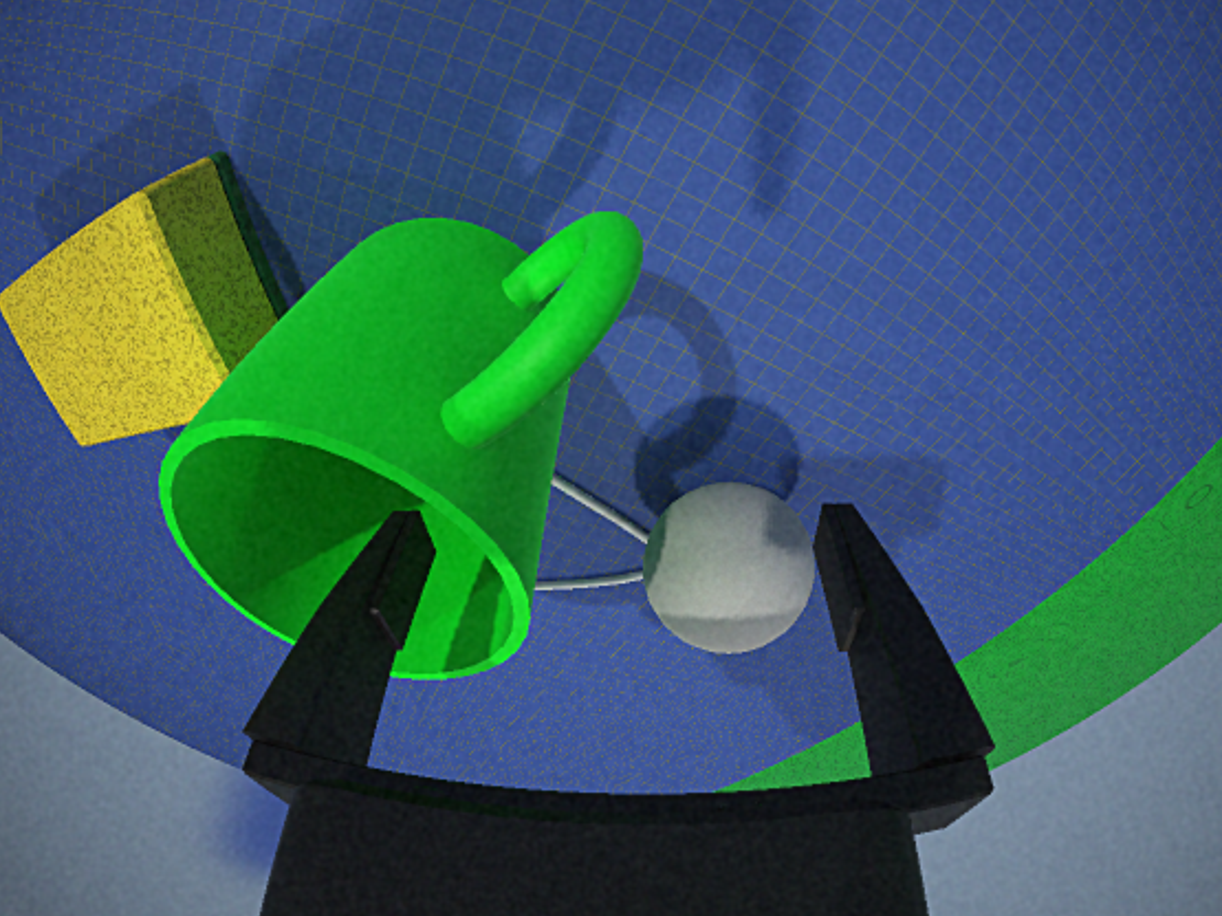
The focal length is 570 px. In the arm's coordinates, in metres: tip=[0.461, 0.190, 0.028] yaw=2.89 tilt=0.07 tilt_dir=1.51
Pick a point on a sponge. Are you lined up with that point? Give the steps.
Sponge: at (146, 304)
Where the gripper would land: (626, 344)
Offset right in the picture ≈ -0.124 m
Offset up in the picture ≈ 0.047 m
Picture right, in the arm's axes = (cos(yaw), sin(yaw)) = (cos(2.89), sin(2.89)) = (-0.969, 0.249)
Picture up, in the arm's axes = (-sin(yaw), cos(yaw)) = (-0.249, -0.969)
Move = offset right × picture right + offset up × picture up = -0.124 × (-0.969, 0.249) + 0.047 × (-0.249, -0.969) = (0.108, -0.076) m
Target = tip + move = (0.461, 0.190) + (0.108, -0.076) = (0.569, 0.114) m
Distance to move = √(0.108² + (-0.076)²) = 0.132 m
Lined up (within 0.02 m)? 0.132 ≥ 0.02, so no
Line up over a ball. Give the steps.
Ball: at (727, 566)
Where the gripper would land: (626, 344)
Offset right in the picture ≈ 0.026 m
Offset up in the picture ≈ -0.046 m
Picture right, in the arm's axes = (cos(yaw), sin(yaw)) = (cos(2.89), sin(2.89)) = (-0.969, 0.249)
Picture up, in the arm's axes = (-sin(yaw), cos(yaw)) = (-0.249, -0.969)
Move = offset right × picture right + offset up × picture up = 0.026 × (-0.969, 0.249) + (-0.046) × (-0.249, -0.969) = (-0.014, 0.051) m
Target = tip + move = (0.461, 0.190) + (-0.014, 0.051) = (0.447, 0.241) m
Distance to move = √((-0.014)² + 0.051²) = 0.053 m
Lined up to begin with (within 0.02 m)? 0.053 ≥ 0.02, so no
